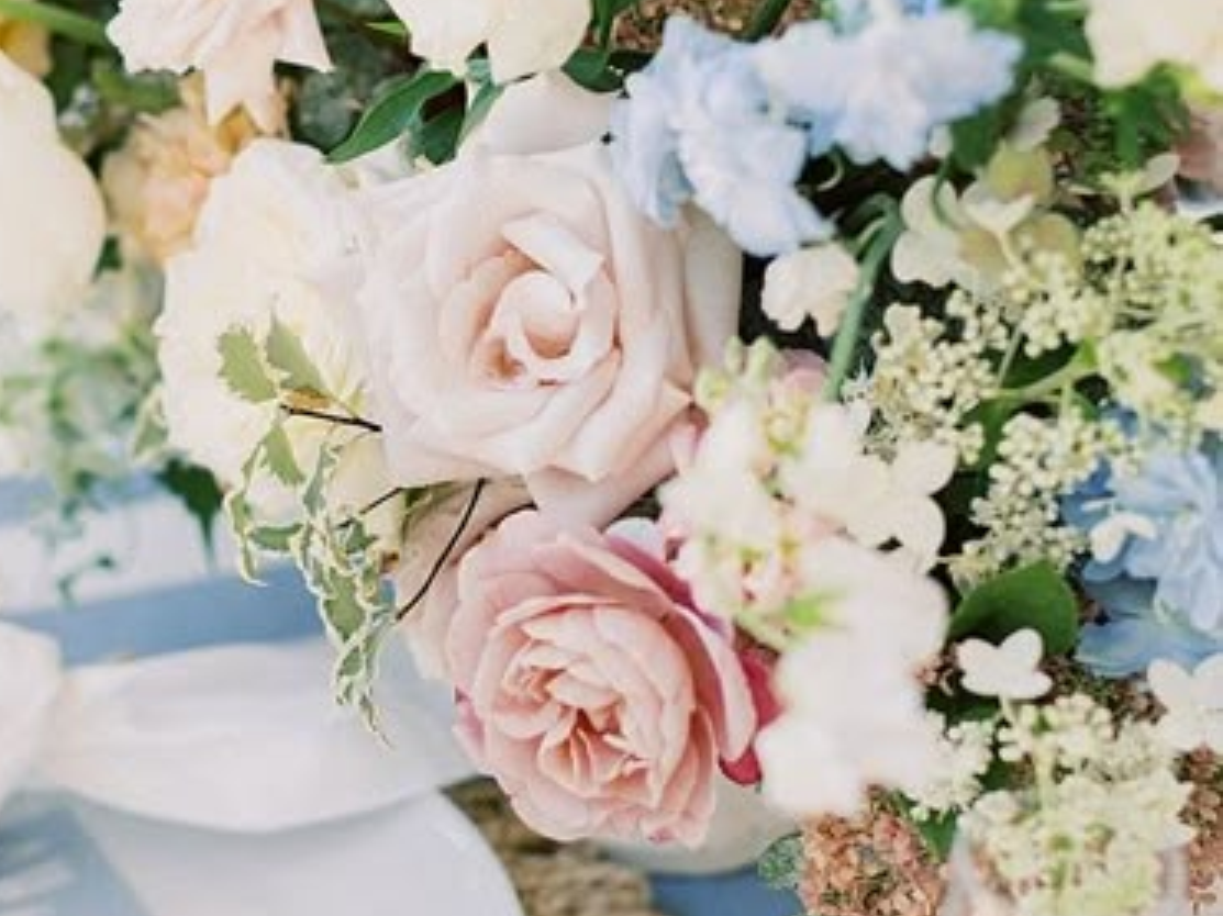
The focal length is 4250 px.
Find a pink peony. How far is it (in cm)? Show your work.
Position in the image: (595, 683)
Edge pixels: (489, 535), (703, 835)
Apparent size = √((703 - 489)² + (835 - 535)²) = 369 px
Real size ≈ 8.5 cm
Distance = focal length × real size / apparent size = 4250 × 8.5 / 369 = 97.9 cm
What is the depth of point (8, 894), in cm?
115.6
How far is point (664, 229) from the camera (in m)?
0.970
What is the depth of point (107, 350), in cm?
125.9
